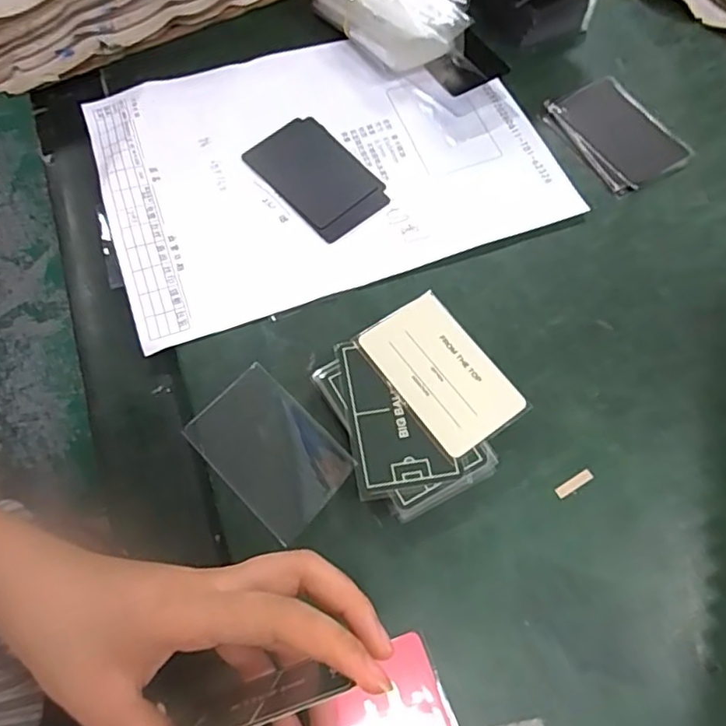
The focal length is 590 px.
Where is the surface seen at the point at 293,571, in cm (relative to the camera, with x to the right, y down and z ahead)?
(-2.9, 8.6, 24.7)

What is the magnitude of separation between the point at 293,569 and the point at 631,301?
25.7 centimetres

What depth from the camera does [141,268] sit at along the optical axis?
1.184ft

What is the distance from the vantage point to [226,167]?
0.398 m

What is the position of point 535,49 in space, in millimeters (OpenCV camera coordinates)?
(131, -240, 458)

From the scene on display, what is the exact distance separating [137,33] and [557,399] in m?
0.392

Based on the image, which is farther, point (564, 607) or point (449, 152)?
point (449, 152)

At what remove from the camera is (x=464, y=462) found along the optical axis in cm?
31.0

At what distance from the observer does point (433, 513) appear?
317mm

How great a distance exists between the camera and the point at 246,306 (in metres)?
0.358

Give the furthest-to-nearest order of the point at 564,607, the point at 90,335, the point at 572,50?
the point at 572,50 → the point at 90,335 → the point at 564,607

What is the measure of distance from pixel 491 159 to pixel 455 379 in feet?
0.571

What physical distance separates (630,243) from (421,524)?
223 millimetres

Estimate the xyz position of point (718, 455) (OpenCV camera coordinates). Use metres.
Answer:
(0.192, 0.050, 0.335)

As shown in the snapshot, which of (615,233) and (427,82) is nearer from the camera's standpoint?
(615,233)

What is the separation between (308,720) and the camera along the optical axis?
259mm

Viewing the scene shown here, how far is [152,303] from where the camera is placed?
35.7 centimetres

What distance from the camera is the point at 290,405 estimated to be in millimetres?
331

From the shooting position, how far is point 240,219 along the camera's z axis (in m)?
0.382

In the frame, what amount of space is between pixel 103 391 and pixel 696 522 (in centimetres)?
33.3

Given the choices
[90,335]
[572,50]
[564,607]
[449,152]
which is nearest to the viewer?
[564,607]

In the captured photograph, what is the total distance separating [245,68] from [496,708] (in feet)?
1.423

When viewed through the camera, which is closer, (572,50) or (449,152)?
(449,152)
